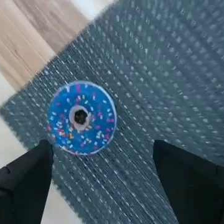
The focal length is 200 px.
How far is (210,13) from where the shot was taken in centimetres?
14.6

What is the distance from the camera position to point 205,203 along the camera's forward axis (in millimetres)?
73

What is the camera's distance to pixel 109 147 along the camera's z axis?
0.15m

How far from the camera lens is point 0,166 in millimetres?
152

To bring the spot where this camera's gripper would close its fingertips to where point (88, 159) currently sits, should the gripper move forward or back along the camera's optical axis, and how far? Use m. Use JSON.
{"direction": "forward", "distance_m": 0.041}

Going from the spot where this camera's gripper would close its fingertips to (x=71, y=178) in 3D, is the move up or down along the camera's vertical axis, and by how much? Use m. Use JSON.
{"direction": "down", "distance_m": 0.031}

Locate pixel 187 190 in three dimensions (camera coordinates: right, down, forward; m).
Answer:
(0.029, 0.031, 0.083)

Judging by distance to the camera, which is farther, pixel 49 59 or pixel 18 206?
pixel 49 59

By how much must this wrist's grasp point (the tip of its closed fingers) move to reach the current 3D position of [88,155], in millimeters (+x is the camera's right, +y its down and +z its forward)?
(-14, 13, 41)

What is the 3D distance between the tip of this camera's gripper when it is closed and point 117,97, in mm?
50

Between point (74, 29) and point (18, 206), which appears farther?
point (74, 29)

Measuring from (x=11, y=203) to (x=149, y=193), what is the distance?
0.373ft

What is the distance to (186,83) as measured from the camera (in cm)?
14.8

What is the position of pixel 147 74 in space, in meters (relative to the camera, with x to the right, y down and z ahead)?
(0.024, -0.026, 0.148)

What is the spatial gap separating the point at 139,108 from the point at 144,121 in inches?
0.41

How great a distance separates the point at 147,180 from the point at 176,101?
0.196 ft

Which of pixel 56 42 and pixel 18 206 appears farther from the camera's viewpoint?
pixel 56 42

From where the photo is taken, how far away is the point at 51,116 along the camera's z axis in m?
0.13

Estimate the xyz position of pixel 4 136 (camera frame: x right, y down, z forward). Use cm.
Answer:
(-8.5, 2.0, 15.2)

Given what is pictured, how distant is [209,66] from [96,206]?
0.421 feet

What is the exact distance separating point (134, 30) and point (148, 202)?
0.12 m

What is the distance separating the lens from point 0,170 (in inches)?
2.70

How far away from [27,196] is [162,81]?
115mm

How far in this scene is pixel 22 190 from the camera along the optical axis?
0.06 meters

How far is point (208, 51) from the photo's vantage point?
0.15m
